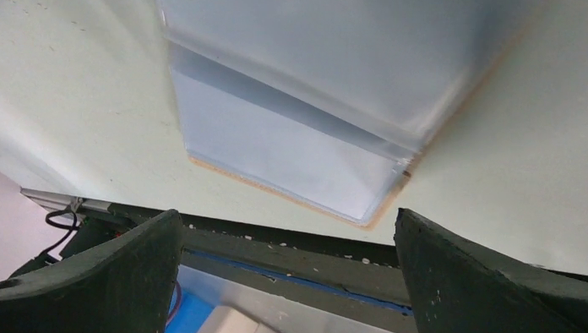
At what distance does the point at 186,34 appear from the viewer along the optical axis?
0.135 m

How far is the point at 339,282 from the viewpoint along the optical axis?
270mm

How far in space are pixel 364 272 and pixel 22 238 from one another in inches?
28.49

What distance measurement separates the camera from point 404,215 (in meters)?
0.140

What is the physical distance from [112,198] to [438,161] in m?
0.357

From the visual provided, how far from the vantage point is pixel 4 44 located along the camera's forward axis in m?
0.212

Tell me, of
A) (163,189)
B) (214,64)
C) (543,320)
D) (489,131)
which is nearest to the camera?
(543,320)

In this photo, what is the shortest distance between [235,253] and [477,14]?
29.4cm

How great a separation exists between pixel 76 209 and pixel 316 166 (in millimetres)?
470

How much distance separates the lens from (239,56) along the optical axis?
13.1 centimetres

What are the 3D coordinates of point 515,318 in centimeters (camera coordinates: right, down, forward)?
(4.3, 2.9, 7.0)

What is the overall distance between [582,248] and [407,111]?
0.277ft

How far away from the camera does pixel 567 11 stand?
3.06 inches

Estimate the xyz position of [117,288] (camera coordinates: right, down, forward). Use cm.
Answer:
(-4.5, 3.1, 9.0)

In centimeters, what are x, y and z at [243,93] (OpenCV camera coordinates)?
(-1.9, -2.8, 13.9)

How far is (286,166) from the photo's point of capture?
164 mm

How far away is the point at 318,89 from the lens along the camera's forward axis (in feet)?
0.413

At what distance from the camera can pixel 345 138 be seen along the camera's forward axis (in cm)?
13.4

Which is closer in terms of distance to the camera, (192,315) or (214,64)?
(214,64)

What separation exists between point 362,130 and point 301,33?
39mm

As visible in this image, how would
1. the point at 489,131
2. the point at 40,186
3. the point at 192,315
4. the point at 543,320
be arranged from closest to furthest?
the point at 543,320 < the point at 489,131 < the point at 40,186 < the point at 192,315

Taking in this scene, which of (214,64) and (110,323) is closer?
(110,323)

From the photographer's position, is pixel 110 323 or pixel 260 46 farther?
pixel 260 46
